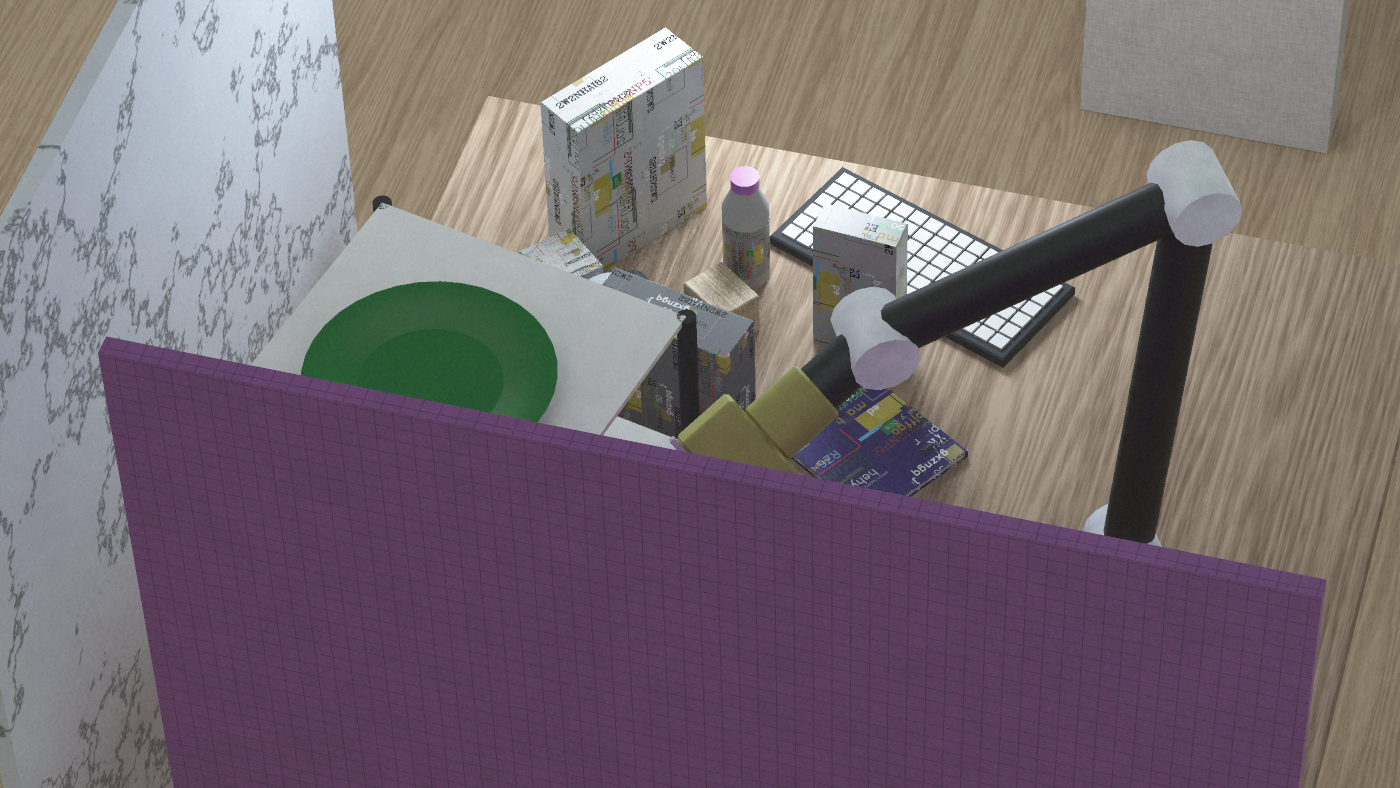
- At what distance from the camera does the spot at pixel <949, 359> appear? Measure in feet.
- From the lens, the spot at pixel <949, 359> is about 15 feet away.
- How much distance separates the camera from the plate at <440, 349>? Measure in feet.
- The camera sees the plate at <440, 349> at a depth of 14 feet.
- Please tell me the depth of the box at <627, 148> as seen from the camera. Measure in feet.
- In this image, the depth of the box at <627, 148> is roughly 15 feet.
- the depth at the bottle at <746, 228>? Measure in feet.
- The depth of the bottle at <746, 228> is 15 feet.
- Answer this for the image: the spot at pixel <947, 260> closer to the camera than the spot at pixel <1183, 312>?
- No.
- What depth would a depth sensor at the camera report for the spot at pixel <621, 417>? Measure in feet.
- From where the picture was taken, the spot at pixel <621, 417> is about 15 feet away.
- How far off is the spot at pixel <1183, 312> from the spot at pixel <827, 351>? Measure in feet.
- The vector from the spot at pixel <827, 351> to the spot at pixel <1183, 312> has a length of 1 foot.
